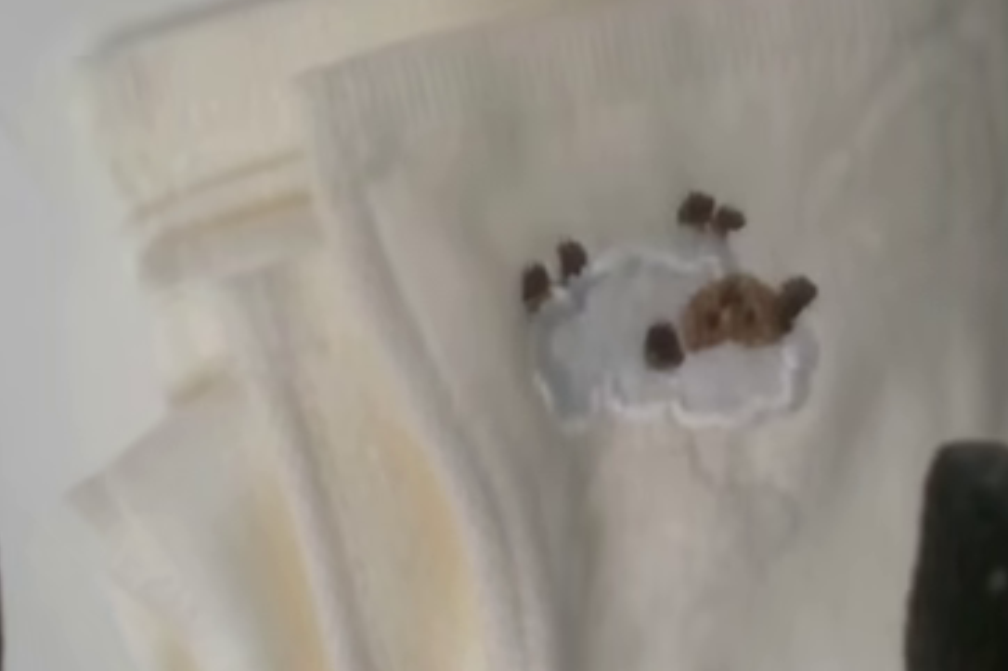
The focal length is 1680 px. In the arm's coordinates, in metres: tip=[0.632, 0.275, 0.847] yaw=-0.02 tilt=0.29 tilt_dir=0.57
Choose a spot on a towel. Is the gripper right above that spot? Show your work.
Towel: at (600, 260)
Spot straight below the gripper: (207, 138)
Gap right in the image ≈ 0.053 m
Gap up in the image ≈ -0.020 m
Image right, in the arm's axes = (cos(yaw), sin(yaw)) = (cos(-0.02), sin(-0.02)) = (1.000, -0.020)
Image up, in the arm's axes = (-sin(yaw), cos(yaw)) = (0.020, 1.000)
Move = gap right · image right + gap up · image up = 0.053 · (1.000, -0.020) + (-0.020) · (0.020, 1.000) = (0.053, -0.021) m
New position = tip + move = (0.632, 0.275) + (0.053, -0.021) = (0.685, 0.254) m
Length of the move = √(0.053² + (-0.021)²) = 0.057 m
Lined up (within 0.02 m)? 0.057 ≥ 0.02, so no
